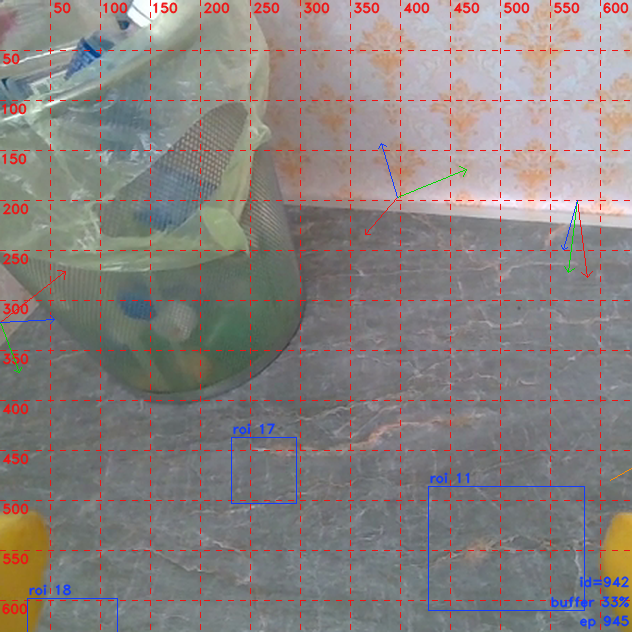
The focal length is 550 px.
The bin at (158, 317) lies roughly 34.1 cm from the fingertips.
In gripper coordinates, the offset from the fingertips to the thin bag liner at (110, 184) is 11.5 cm left, 1.5 cm up and 23.0 cm forward.
